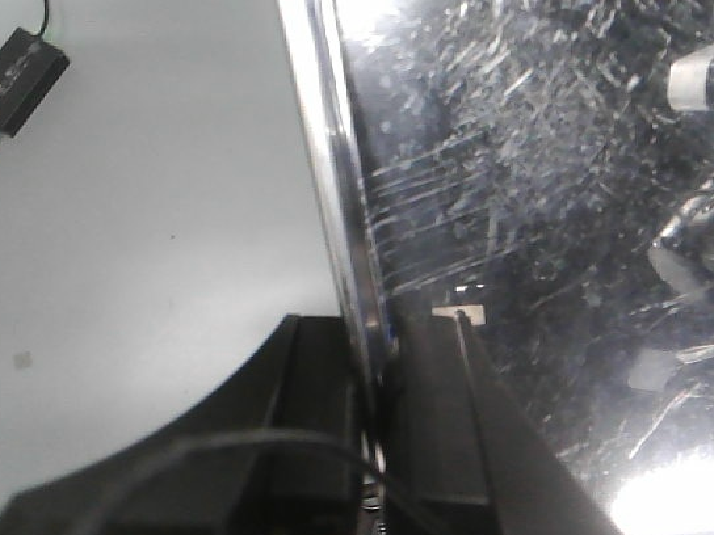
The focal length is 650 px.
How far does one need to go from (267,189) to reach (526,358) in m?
1.149

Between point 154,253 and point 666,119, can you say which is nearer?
point 666,119

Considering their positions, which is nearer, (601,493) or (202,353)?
(601,493)

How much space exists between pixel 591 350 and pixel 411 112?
0.246ft

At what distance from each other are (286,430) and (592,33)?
111mm

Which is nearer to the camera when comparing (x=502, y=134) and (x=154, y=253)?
(x=502, y=134)

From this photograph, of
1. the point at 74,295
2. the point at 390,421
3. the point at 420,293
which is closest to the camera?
the point at 390,421

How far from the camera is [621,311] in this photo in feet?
0.521

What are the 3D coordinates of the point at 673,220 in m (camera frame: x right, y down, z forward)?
(0.076, -0.011, 0.155)

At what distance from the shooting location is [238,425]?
0.268 feet

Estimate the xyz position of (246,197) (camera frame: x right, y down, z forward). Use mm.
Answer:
(-209, -133, 1219)

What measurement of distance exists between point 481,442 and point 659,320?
0.324 feet

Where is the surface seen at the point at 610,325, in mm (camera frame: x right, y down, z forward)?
(62, 14, 159)

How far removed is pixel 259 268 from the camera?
4.344ft

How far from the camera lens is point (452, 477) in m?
0.076

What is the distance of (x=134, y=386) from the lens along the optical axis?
1.246 meters

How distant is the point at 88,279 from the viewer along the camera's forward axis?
3.511 ft

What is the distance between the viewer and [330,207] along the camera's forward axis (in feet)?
0.421

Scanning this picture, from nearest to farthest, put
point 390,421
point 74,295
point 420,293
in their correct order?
point 390,421 → point 420,293 → point 74,295

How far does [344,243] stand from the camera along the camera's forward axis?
5.09 inches

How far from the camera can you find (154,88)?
3.661ft

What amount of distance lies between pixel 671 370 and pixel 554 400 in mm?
30

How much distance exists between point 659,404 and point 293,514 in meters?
0.121
